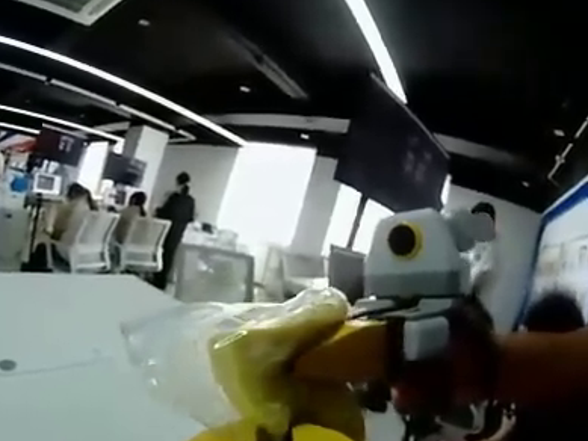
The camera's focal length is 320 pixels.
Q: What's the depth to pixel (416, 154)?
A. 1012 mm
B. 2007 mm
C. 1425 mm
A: A
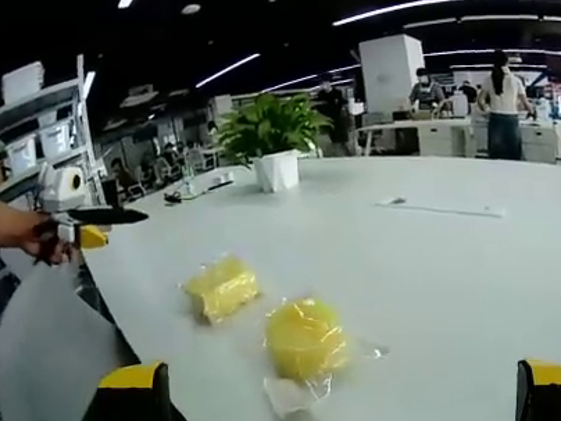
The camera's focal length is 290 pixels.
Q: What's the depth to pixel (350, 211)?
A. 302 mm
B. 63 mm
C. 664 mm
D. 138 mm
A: C
